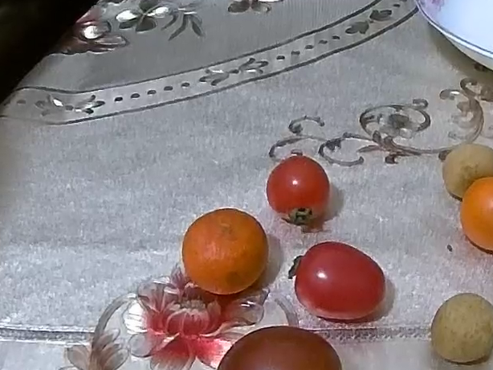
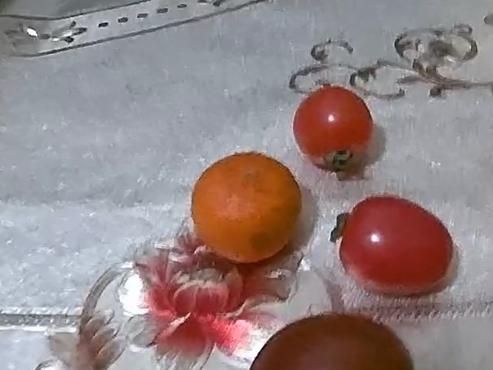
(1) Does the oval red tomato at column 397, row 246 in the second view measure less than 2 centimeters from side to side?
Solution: No
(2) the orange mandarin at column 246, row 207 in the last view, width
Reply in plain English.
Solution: It measures about 3 centimeters.
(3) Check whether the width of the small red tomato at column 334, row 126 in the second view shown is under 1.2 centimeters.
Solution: No
